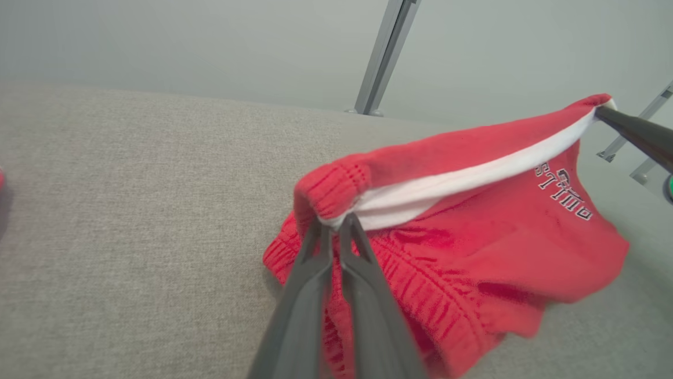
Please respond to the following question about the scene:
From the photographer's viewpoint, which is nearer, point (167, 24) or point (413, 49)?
point (167, 24)

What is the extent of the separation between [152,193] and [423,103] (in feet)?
2.202

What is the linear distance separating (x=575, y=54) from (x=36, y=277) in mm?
1028

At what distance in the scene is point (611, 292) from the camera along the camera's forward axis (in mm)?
221

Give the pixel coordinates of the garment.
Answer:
[463, 233]

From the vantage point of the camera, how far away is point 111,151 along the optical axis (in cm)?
19.6

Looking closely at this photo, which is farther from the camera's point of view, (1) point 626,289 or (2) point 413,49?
(2) point 413,49

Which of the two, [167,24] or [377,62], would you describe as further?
[377,62]

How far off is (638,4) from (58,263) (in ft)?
3.682

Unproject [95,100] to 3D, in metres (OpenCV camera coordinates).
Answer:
(-0.212, -0.078, 0.248)

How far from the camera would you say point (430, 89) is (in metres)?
0.695

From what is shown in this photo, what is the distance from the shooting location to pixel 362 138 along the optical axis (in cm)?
30.6

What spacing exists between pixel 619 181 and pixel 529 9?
0.409 metres

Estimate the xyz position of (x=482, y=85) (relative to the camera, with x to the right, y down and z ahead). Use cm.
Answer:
(37.1, -26.5, 71.6)

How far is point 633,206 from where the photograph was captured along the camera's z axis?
403 mm

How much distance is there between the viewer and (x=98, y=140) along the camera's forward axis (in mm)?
204

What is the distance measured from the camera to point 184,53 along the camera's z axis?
0.506 m

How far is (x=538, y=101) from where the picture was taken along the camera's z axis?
785 millimetres
